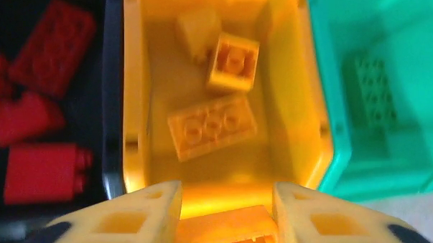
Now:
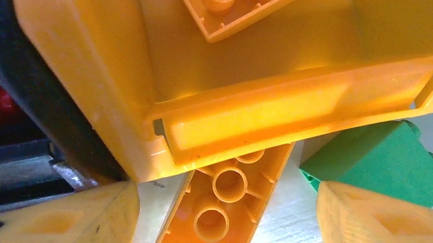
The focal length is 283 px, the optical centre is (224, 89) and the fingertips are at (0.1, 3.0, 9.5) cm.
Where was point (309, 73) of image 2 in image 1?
[235, 186]
